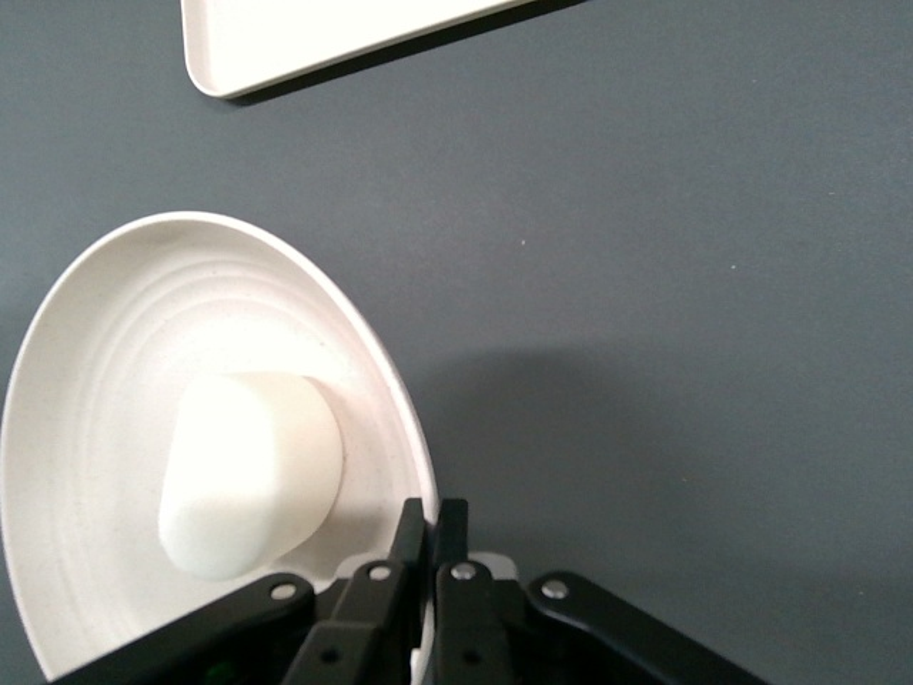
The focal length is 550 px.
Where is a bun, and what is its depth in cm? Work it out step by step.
Location: (251, 471)
Edges: (238, 577), (267, 372)
Size in pixels = sqrt((267 - 238)^2 + (577 - 372)^2) = 207 px
Real size ≈ 5.9 cm
Distance from the camera = focal length * real size / size in pixels = 550 * 5.9 / 207 = 15.7 cm
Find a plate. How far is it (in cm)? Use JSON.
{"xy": [99, 370], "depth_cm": 20.3}
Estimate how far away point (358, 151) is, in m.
0.34
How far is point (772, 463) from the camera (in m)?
0.26
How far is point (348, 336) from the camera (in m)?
0.17
